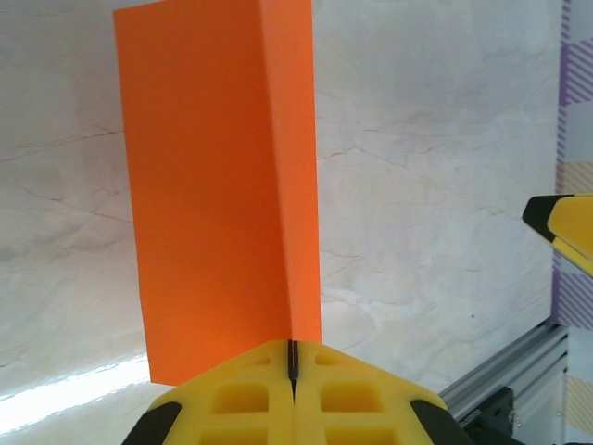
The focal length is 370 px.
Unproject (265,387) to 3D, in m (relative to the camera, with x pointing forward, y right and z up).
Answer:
(0.067, -0.005, -0.030)

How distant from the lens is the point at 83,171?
17.0 cm

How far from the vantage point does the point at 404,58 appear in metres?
0.301

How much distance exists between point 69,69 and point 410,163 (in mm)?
256

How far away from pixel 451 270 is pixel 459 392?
0.141m

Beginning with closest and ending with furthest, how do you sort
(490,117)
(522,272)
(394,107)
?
1. (394,107)
2. (490,117)
3. (522,272)

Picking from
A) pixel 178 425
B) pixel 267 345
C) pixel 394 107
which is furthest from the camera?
pixel 394 107

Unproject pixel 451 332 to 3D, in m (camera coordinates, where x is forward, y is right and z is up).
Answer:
(0.376, 0.167, -0.113)

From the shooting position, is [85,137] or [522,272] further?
[522,272]

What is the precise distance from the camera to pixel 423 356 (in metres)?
0.349

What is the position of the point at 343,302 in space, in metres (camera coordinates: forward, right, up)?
(0.278, 0.040, -0.060)

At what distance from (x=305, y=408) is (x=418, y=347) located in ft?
1.041

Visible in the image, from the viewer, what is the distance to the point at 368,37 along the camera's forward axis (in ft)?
0.900

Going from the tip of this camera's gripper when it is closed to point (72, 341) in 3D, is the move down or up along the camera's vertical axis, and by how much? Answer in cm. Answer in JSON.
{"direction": "down", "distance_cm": 2.1}

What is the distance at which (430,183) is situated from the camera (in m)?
0.335

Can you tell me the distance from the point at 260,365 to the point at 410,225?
10.70 inches

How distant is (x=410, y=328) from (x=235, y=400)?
295mm

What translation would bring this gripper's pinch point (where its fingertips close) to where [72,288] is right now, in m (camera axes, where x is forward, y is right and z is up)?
(0.079, -0.105, 0.004)

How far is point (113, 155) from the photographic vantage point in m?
0.178

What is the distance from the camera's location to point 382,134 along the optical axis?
0.954ft

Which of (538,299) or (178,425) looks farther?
(538,299)

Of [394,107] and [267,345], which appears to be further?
[394,107]

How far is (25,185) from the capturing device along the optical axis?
0.158 meters

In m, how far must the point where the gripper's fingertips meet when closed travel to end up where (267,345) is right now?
0.012

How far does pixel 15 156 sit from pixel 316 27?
0.631 feet

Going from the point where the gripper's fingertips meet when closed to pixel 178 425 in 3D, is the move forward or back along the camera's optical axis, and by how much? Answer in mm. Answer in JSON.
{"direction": "back", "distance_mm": 37}

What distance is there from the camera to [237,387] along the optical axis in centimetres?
6.8
